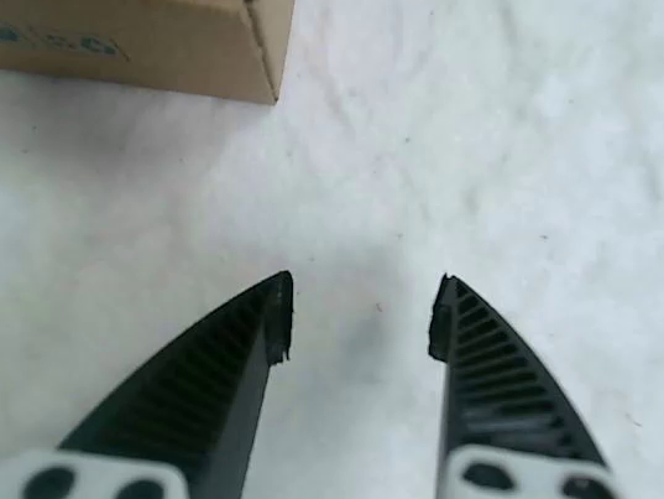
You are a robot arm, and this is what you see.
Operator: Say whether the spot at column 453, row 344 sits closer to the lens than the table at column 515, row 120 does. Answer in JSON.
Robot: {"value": true}
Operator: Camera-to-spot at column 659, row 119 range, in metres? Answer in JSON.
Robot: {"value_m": 0.156}
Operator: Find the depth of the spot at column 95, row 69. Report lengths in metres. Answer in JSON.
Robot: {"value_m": 0.152}
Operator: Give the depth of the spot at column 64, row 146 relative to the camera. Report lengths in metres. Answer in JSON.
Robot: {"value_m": 0.161}
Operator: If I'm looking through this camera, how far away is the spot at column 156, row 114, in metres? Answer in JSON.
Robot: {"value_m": 0.161}
